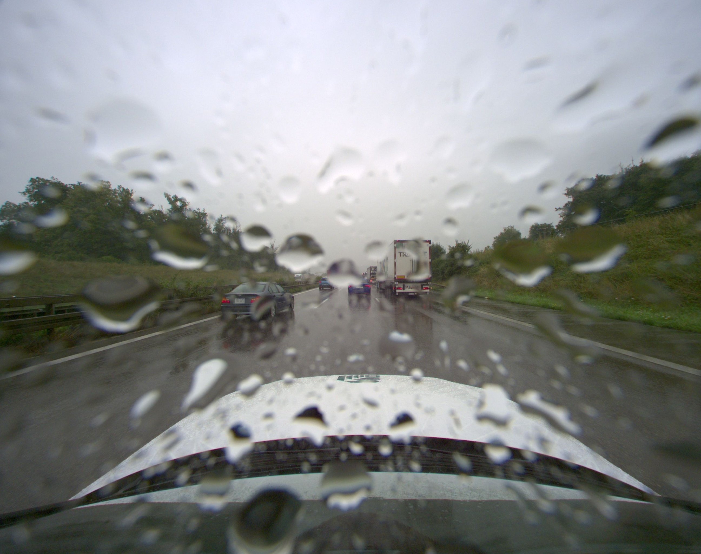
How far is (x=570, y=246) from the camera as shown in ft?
65.5

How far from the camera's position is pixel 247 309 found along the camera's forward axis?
8.81 metres

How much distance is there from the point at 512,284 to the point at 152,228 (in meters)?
74.6

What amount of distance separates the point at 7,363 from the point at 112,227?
63.7m

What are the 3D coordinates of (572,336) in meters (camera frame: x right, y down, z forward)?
(5.28, 1.46, 6.39)

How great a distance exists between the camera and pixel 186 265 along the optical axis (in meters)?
63.6

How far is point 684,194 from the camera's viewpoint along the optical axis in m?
63.4

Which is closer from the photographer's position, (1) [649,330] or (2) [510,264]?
(1) [649,330]

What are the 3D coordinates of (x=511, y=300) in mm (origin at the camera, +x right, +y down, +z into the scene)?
(8936, 1438, 14982)

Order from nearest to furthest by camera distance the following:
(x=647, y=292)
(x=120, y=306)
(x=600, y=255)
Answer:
(x=120, y=306)
(x=647, y=292)
(x=600, y=255)

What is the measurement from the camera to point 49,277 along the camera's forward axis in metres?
29.9

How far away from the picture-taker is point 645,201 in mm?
69193

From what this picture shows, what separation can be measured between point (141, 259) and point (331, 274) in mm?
45791

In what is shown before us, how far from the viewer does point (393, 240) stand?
18.1 m

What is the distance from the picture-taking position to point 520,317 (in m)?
9.35

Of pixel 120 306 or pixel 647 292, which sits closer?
pixel 120 306

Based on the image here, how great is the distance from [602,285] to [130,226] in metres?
74.3

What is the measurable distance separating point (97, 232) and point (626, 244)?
7540 centimetres

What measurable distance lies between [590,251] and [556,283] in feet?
11.4

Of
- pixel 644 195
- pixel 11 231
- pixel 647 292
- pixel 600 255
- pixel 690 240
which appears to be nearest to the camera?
pixel 647 292

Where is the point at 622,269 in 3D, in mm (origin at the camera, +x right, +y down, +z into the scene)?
(14329, -338, 14062)

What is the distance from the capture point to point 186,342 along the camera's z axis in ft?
35.4

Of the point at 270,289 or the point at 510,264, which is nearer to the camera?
the point at 270,289
